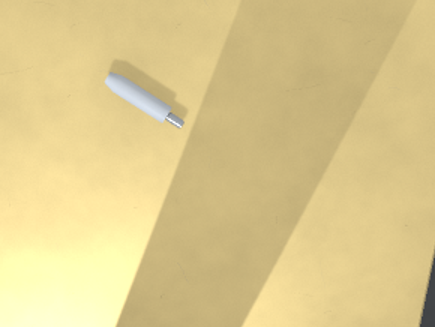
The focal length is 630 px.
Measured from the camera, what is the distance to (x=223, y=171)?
15.72 inches

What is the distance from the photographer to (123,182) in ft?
1.305

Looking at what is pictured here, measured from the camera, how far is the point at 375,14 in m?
0.384

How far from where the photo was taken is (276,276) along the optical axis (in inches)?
16.34

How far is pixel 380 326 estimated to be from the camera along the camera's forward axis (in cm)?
42.5

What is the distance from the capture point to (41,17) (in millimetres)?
376

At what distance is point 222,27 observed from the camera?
1.253ft
